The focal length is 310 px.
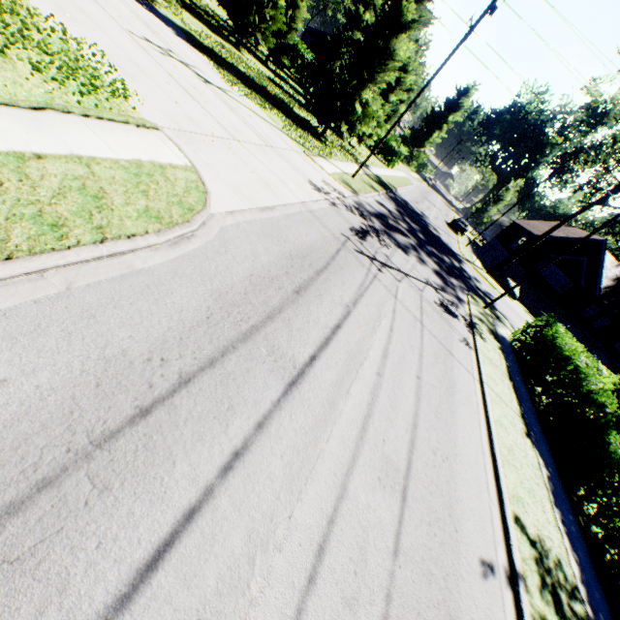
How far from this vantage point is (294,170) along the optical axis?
13195 millimetres

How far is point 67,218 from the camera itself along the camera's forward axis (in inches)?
176

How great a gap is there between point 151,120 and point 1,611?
9543 mm

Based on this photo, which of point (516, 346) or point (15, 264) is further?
point (516, 346)

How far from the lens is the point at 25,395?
9.91 feet

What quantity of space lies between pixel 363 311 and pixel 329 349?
2577mm

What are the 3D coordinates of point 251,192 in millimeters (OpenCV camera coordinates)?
(-1728, -3471, 9141)

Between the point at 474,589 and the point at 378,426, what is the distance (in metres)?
2.77

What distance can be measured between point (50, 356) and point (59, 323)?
1.53ft

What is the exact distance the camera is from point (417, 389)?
311 inches

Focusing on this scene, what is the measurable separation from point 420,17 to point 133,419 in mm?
25919

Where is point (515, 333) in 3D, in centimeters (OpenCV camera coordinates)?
(1252, 144, 1886)

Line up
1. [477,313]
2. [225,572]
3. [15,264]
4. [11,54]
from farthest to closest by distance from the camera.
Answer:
[477,313] > [11,54] > [15,264] > [225,572]

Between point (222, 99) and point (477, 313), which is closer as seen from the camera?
point (222, 99)

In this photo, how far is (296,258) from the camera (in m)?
8.33

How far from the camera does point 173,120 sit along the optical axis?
9.05m

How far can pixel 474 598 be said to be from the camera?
4.85 meters

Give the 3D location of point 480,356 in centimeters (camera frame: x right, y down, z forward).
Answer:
(707, 190, 1282)

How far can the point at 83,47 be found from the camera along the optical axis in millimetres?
8258

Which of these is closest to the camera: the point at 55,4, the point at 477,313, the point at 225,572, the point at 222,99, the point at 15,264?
the point at 225,572

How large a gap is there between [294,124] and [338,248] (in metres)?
13.3

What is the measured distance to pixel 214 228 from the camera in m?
6.80

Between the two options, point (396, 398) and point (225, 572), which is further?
point (396, 398)
